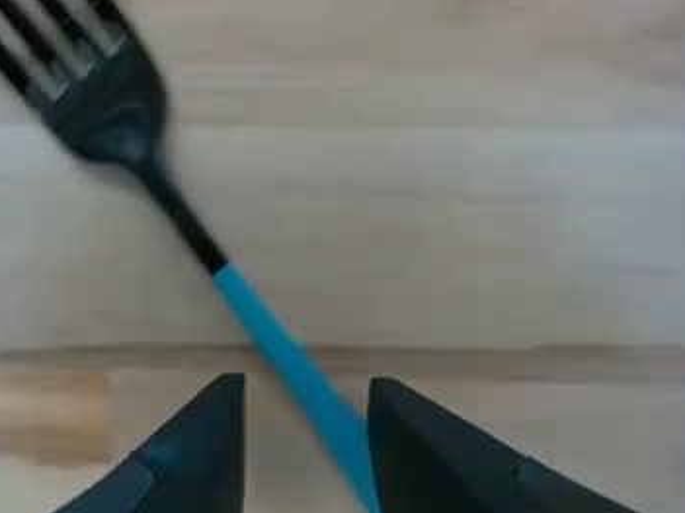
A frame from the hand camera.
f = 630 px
1. In this image, how far are the gripper's fingertips from the teal-handled fork at <176, 209>?
4.0 centimetres
2. In this image, how far are the gripper's fingertips from the teal handle at <264, 334>?
1.4 centimetres
